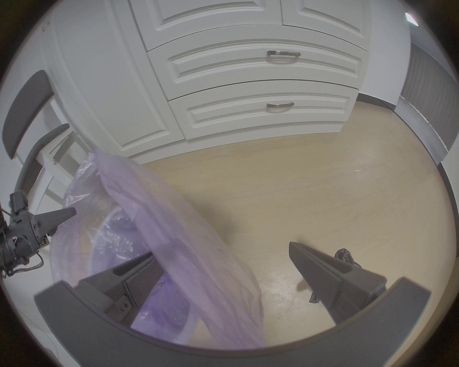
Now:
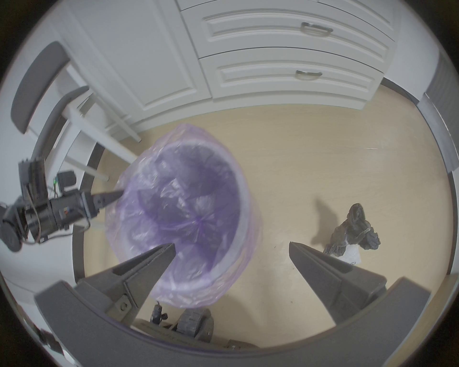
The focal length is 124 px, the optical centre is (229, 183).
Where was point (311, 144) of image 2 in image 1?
[289, 179]
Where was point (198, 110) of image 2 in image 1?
[174, 151]
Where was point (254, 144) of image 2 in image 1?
[228, 186]
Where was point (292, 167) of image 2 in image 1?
[269, 208]
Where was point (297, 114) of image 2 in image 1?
[272, 149]
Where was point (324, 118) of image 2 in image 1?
[300, 148]
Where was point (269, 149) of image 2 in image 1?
[244, 190]
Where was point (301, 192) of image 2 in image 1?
[281, 235]
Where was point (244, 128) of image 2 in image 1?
[218, 169]
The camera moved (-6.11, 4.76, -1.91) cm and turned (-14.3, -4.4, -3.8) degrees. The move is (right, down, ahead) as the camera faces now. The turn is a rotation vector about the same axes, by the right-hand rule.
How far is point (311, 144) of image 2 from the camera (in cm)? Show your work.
Match in image 1: (289, 179)
Lens distortion: too large to triangulate
Estimated depth ≈ 40.3 cm
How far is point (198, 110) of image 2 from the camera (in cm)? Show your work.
Match in image 1: (174, 151)
Lens distortion: too large to triangulate
Estimated depth ≈ 54.2 cm
